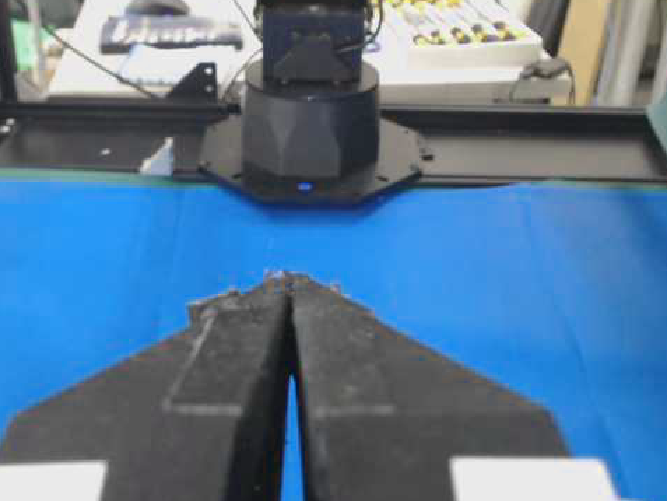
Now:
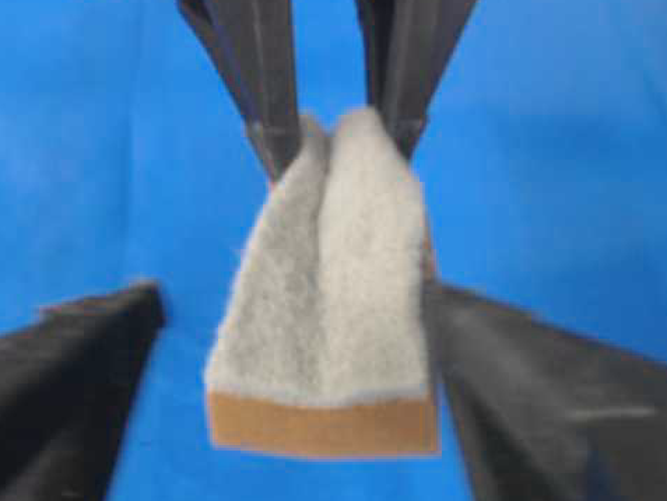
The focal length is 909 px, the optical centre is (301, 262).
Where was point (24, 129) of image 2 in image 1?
[71, 307]
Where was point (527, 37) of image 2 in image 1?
[474, 286]
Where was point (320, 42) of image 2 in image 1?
[313, 273]
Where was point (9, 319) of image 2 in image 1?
hidden
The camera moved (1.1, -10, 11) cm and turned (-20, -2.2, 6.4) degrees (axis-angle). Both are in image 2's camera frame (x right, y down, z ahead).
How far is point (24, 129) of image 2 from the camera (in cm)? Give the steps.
In image 1: (71, 307)
Lens distortion: small
Corrected for the turn = (71, 307) rotated by (20, 2.2, -6.4) degrees = (88, 8)
Shift in y = 8 - 129 = -121 px
Pixels from centre = 8 - 262 = -254 px
Depth = (focal length * move down - pixels from centre * move ahead) / shift = (909 * (-10) - (-254) * 11) / (-121) = (-9090 - (-2794)) / (-121) = -6296 / (-121) = 52.0 cm
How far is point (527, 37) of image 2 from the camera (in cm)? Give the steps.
In image 1: (474, 286)
Lens distortion: small
Corrected for the turn = (474, 286) rotated by (20, 2.2, -6.4) degrees = (505, -66)
Shift in y = -66 - 37 = -103 px
Pixels from centre = -66 - 262 = -328 px
Depth = (focal length * move down - pixels from centre * move ahead) / shift = (909 * (-10) - (-328) * 11) / (-103) = (-9090 - (-3608)) / (-103) = -5482 / (-103) = 53.2 cm
